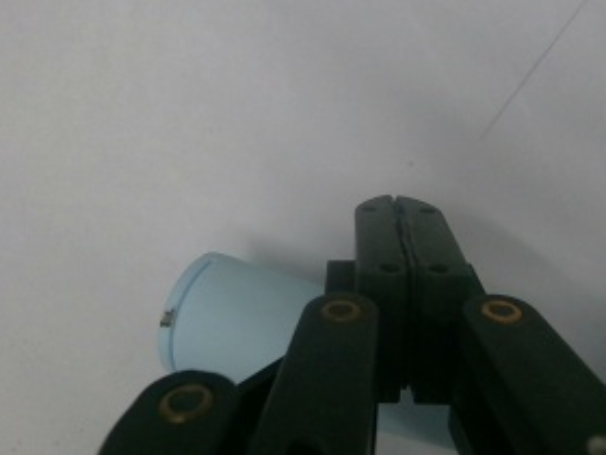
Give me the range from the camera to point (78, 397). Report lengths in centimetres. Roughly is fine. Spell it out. Fourteen centimetres
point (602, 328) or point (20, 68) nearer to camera Point (602, 328)
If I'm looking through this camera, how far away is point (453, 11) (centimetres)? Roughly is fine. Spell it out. Thirteen centimetres
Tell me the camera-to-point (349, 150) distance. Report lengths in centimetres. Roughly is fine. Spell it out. Thirteen centimetres
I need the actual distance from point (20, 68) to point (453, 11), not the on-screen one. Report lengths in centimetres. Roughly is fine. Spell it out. Fourteen centimetres
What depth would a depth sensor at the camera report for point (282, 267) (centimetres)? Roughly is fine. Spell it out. Thirteen centimetres
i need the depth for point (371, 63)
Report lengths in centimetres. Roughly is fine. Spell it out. Thirteen centimetres
